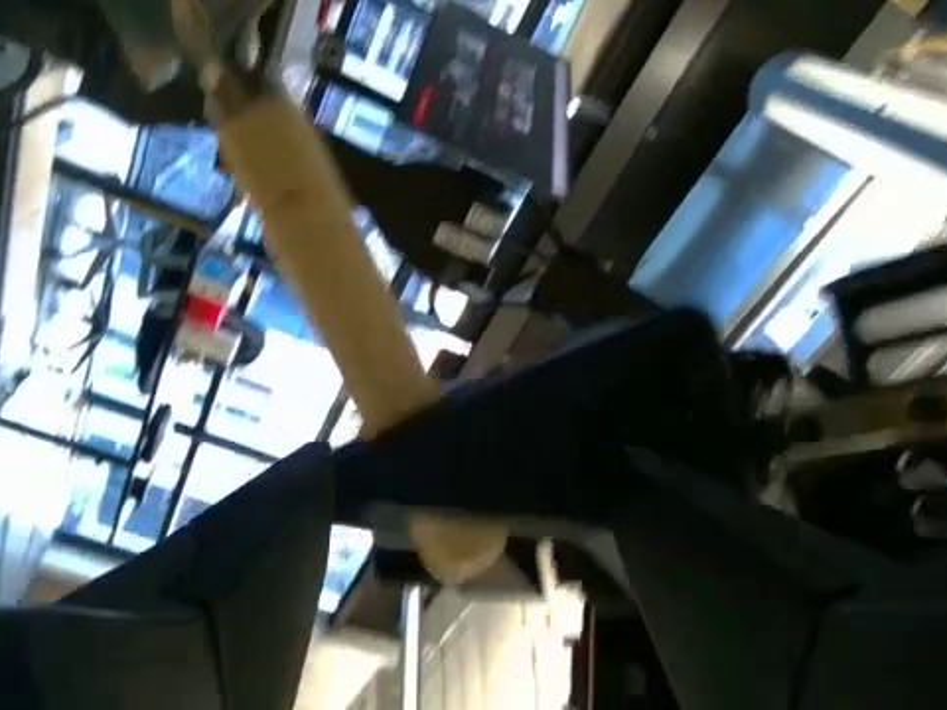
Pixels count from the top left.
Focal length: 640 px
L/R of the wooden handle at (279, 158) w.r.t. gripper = Left.
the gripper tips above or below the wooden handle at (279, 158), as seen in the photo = Below.
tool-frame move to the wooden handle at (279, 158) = Left by 3.5 cm, up by 4.9 cm, forward by 1.6 cm.
